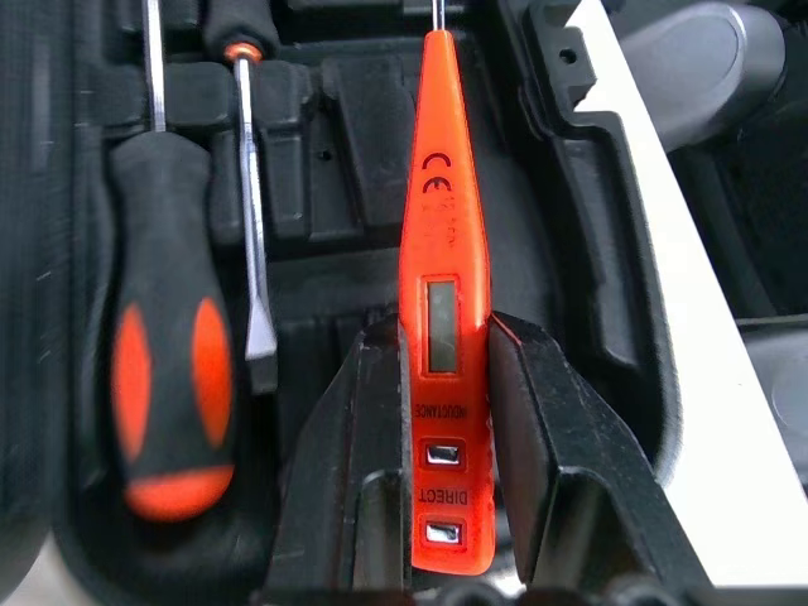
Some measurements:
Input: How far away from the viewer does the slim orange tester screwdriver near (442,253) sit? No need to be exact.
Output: The slim orange tester screwdriver near (442,253) sits about 9 cm away.
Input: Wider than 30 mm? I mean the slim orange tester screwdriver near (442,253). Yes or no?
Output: No.
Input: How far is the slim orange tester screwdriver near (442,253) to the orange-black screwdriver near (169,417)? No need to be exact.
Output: About 7 cm, straight-line.
